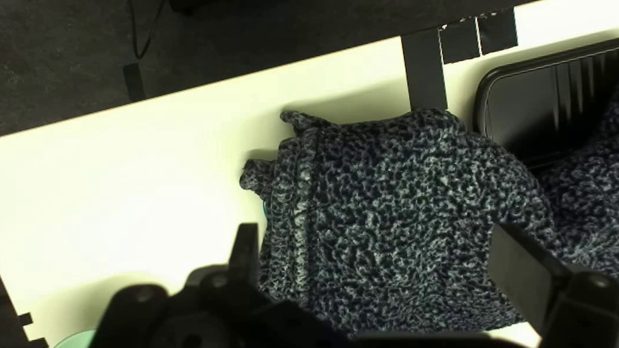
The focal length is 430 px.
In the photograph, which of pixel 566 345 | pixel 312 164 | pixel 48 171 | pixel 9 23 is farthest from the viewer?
pixel 9 23

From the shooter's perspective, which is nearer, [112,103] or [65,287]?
[65,287]

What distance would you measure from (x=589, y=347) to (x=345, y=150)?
0.410m

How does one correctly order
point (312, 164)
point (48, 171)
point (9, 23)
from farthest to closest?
point (9, 23), point (48, 171), point (312, 164)

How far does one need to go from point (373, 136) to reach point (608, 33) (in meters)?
0.374

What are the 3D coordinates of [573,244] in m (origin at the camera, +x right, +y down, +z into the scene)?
(0.303, 0.082, 0.507)

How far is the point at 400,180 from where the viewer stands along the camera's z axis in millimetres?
492

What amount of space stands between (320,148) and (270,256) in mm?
166

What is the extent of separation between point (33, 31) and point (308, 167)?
1.165 metres

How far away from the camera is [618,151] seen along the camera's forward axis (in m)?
0.526

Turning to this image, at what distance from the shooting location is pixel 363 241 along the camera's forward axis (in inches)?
19.99

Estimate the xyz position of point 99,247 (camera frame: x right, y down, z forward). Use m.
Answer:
(-0.295, 0.104, 0.590)

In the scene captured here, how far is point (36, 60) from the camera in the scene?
1.239 m

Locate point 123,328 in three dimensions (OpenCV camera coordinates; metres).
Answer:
(-0.040, 0.034, 0.091)

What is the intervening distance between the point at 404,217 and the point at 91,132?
41.5 centimetres

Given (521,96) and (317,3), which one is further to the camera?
(317,3)

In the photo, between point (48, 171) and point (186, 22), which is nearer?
point (48, 171)

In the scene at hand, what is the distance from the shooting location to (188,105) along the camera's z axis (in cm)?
56.2

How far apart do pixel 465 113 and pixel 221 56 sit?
87.5 cm

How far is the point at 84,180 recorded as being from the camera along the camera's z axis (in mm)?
569

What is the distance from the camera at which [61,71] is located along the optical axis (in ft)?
4.105

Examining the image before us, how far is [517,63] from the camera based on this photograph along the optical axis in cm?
58.8

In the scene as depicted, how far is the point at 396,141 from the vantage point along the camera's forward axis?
1.596 feet
